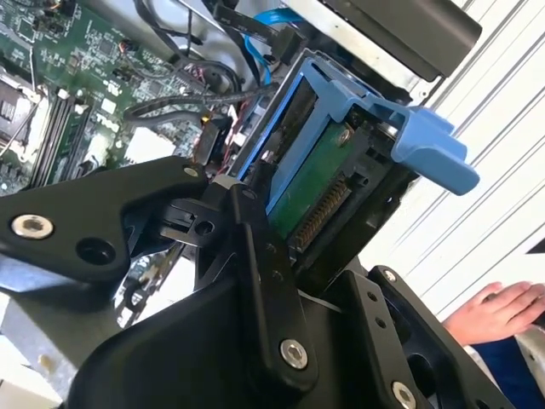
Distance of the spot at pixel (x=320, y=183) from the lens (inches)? 4.3 inches
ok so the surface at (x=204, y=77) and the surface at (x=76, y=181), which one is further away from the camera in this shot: the surface at (x=204, y=77)
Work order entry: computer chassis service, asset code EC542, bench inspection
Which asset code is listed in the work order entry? The asset code listed is EC542.
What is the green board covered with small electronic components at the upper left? A circuit board
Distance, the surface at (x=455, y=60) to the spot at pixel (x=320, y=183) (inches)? 5.1 inches
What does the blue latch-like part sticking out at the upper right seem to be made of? Plastic
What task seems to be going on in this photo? A robotic gripper seems to be working on a drive bay inside an opened computer.
